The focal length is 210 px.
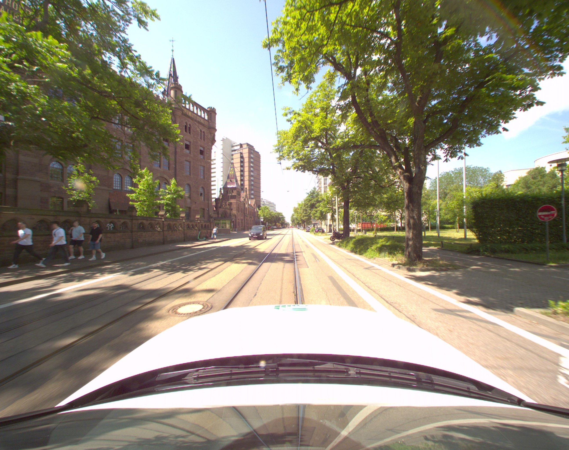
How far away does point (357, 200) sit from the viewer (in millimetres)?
17446

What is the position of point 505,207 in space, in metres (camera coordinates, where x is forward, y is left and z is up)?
(11.08, -11.32, 0.84)

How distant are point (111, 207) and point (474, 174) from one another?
2485 inches

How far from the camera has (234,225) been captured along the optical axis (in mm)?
57075

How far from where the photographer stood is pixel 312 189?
4891cm

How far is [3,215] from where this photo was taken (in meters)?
8.04

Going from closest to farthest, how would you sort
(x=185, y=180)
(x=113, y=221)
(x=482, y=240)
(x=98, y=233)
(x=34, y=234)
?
(x=34, y=234)
(x=98, y=233)
(x=482, y=240)
(x=113, y=221)
(x=185, y=180)

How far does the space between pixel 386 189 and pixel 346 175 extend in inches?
196

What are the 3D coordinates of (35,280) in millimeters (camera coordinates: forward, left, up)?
(6850, 8155, -1784)

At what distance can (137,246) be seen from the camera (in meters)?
14.8

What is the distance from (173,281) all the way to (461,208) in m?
17.6

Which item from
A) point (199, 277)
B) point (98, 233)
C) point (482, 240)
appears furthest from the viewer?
point (482, 240)

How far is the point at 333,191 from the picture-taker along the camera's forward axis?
885 inches

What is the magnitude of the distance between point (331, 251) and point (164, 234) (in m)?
14.0

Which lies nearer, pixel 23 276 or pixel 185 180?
pixel 23 276

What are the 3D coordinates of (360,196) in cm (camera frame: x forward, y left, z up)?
(1749, -594, 219)

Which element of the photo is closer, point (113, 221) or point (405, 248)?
point (405, 248)

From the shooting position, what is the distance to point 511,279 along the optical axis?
19.4 ft

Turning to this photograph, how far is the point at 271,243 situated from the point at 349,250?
787 cm

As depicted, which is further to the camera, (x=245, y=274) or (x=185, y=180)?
(x=185, y=180)

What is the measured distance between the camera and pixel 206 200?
38.5m

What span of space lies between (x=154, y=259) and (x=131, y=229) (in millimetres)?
5389

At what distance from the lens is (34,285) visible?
20.6 ft
